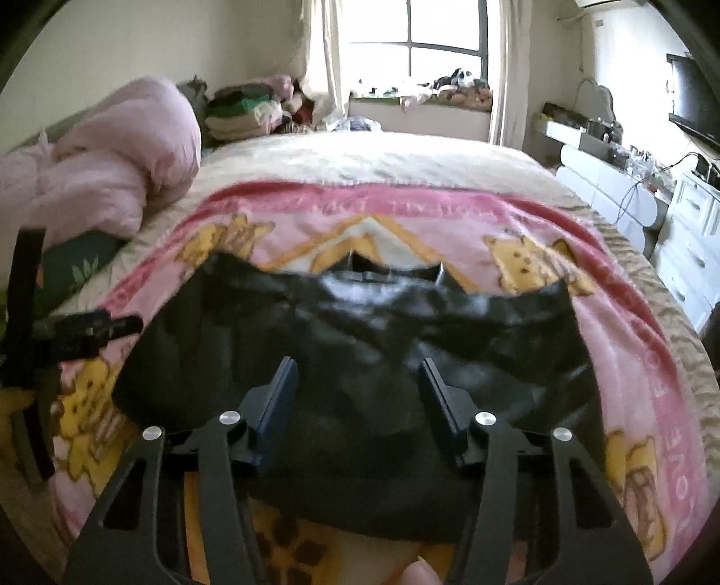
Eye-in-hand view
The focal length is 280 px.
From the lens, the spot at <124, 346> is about 11.0 inches away.
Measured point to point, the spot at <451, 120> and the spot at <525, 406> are 109.0 inches apart.
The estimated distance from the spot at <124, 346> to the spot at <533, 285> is 23.2 inches.
